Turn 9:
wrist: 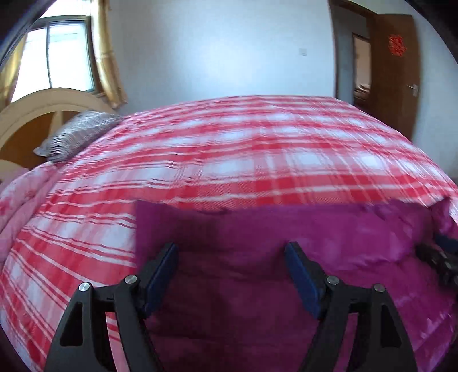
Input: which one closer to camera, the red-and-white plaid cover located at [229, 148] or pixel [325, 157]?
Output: pixel [325, 157]
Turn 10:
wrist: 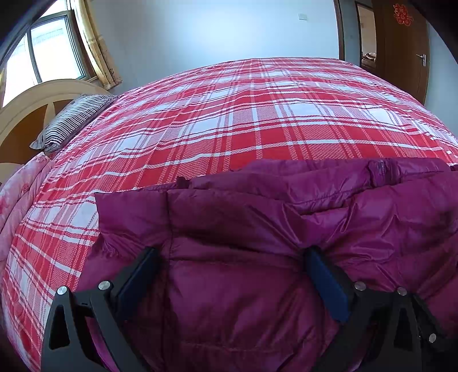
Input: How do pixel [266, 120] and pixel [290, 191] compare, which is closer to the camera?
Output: pixel [290, 191]
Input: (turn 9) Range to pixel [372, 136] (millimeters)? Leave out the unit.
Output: 419
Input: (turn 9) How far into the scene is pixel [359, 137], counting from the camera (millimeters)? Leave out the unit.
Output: 416
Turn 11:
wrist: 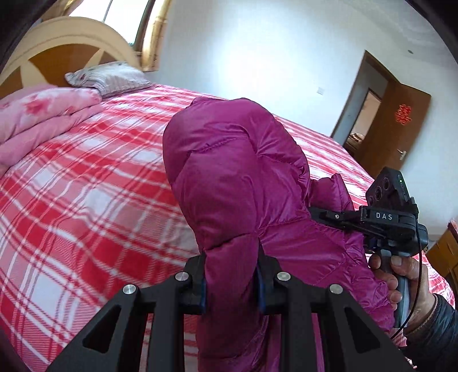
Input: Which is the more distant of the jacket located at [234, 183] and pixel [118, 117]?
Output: pixel [118, 117]
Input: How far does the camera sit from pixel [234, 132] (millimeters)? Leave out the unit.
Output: 127
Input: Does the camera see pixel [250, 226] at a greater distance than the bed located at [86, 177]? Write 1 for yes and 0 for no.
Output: 0
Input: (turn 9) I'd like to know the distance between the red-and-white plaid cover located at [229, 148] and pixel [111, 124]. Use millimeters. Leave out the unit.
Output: 963
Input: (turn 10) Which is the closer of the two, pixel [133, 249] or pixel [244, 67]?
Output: pixel [133, 249]
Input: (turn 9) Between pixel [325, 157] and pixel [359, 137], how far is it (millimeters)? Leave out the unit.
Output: 234
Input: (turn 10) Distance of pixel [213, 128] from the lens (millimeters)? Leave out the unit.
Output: 248
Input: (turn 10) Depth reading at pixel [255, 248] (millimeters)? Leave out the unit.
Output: 113
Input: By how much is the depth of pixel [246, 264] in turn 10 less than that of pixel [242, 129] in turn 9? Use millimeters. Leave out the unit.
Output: 373
